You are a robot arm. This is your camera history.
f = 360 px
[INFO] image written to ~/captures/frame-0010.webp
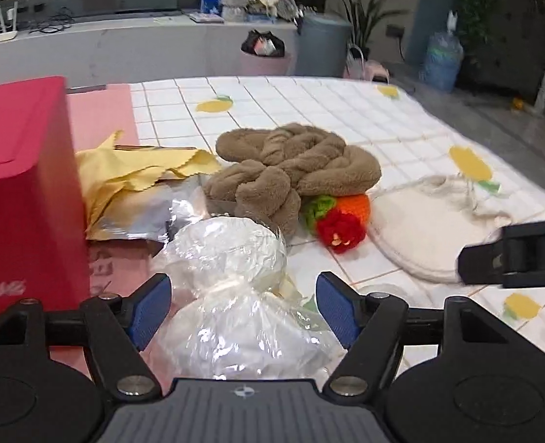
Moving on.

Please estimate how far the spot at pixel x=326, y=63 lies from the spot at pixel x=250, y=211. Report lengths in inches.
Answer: 59.5 inches.
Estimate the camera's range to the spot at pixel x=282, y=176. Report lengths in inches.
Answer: 9.7 inches.
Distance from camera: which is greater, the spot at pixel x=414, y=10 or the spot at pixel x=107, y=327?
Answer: The spot at pixel x=414, y=10.
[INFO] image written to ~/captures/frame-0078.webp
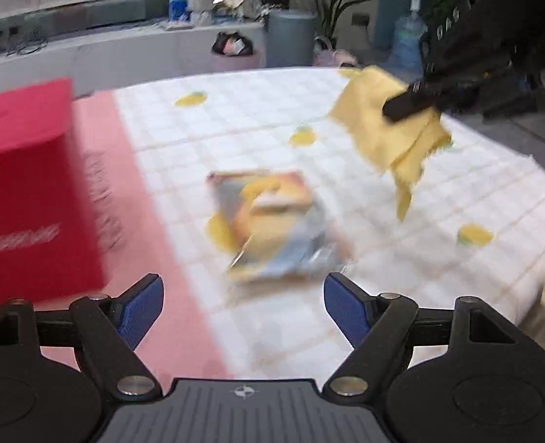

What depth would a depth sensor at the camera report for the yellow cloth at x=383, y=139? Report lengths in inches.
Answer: 9.0 inches.
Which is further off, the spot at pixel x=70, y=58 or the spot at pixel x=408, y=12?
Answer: The spot at pixel x=408, y=12.
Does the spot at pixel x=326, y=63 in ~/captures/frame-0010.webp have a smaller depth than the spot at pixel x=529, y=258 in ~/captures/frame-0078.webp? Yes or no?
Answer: No.
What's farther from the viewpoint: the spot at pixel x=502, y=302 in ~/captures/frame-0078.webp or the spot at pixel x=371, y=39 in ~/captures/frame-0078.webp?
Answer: The spot at pixel x=371, y=39 in ~/captures/frame-0078.webp.
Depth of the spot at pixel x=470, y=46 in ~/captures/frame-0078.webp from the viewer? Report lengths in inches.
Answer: 5.6 inches.
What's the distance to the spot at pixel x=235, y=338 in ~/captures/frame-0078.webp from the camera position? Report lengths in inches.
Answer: 8.1 inches.
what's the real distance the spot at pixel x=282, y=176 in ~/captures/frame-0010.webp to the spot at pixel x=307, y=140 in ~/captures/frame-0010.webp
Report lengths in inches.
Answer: 2.1 inches.
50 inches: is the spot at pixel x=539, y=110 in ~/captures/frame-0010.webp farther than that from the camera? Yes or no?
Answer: Yes.
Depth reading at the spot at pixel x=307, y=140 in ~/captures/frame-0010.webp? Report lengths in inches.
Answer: 11.2 inches.
